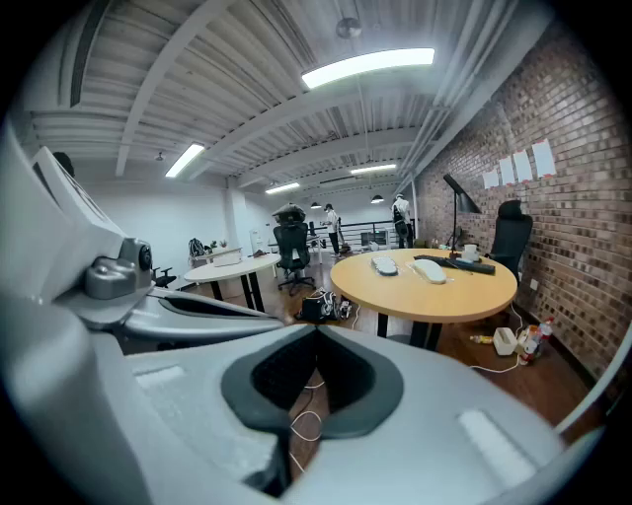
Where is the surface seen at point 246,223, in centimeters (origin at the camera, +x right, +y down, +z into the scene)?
(-236.2, -96.5, 466.7)

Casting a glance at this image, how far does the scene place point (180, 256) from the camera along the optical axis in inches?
113.23

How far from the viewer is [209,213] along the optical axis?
12.036ft

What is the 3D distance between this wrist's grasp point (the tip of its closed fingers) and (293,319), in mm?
1774

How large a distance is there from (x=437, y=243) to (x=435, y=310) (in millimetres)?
3940

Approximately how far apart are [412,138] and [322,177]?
3.140 meters

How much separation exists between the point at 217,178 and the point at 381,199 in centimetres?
534.4

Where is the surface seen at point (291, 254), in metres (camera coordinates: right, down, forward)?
(-0.387, 0.040, 2.246)

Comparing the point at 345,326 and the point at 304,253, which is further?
the point at 304,253

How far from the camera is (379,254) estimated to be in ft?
3.662

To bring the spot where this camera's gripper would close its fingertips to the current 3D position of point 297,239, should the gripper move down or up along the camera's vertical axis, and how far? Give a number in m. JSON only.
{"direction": "up", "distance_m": 0.250}

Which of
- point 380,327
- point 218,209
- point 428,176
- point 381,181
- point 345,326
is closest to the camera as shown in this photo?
point 380,327

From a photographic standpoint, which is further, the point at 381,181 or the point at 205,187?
the point at 381,181

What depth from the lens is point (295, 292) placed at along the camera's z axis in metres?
2.426

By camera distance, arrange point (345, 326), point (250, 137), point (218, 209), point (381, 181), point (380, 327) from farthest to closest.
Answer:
point (381, 181), point (218, 209), point (250, 137), point (345, 326), point (380, 327)

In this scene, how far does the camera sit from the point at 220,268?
4.232ft

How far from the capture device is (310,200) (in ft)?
18.635

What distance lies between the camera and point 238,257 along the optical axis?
4.849ft

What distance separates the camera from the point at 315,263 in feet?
13.005

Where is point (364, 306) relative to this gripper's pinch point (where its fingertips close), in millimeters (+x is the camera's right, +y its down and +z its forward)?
(169, 132, 377)

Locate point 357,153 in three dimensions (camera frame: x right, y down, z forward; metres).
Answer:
(1.148, -2.805, 3.710)

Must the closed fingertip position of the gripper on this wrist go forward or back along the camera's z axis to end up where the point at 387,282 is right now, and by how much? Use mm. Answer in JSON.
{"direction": "forward", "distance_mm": 498}

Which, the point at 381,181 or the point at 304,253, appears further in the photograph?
the point at 381,181

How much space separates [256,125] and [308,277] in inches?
111.52

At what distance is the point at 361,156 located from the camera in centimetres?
391.8

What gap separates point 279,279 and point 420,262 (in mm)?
2774

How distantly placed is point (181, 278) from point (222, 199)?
2602mm
